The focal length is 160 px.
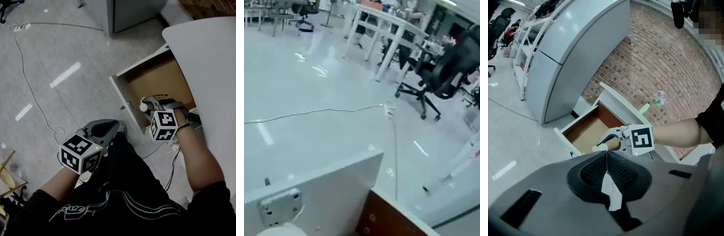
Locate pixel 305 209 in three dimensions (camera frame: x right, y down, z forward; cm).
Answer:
(-5.6, 10.2, 15.5)

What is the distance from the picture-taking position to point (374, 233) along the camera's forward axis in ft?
0.773

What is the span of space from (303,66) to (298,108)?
0.745 m

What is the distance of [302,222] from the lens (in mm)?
157

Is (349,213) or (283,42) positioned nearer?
(349,213)

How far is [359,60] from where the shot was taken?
2585mm

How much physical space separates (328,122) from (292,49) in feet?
4.448

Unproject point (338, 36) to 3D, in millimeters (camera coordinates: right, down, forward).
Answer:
(-345, -1596, 3306)

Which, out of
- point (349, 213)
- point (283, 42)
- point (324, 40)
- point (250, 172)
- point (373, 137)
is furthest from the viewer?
point (324, 40)

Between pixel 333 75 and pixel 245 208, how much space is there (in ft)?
5.891

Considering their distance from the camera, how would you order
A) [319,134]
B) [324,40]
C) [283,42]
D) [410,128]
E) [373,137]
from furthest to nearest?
[324,40] → [283,42] → [410,128] → [373,137] → [319,134]

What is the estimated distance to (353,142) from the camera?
44.87 inches

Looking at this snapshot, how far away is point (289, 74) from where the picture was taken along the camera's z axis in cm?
146.8

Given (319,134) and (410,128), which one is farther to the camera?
(410,128)

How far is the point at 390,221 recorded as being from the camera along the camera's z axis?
216 millimetres

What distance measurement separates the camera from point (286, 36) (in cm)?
232.8

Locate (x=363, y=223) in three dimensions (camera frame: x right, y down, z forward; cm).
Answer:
(1.6, 17.7, 25.5)

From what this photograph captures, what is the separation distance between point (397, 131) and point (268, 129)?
1.078 meters

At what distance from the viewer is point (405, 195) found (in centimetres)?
105.5

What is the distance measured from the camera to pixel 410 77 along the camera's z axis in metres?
2.912

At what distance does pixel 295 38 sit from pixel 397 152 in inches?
84.83

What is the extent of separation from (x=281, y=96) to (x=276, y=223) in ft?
3.901

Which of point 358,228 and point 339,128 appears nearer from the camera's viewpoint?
point 358,228
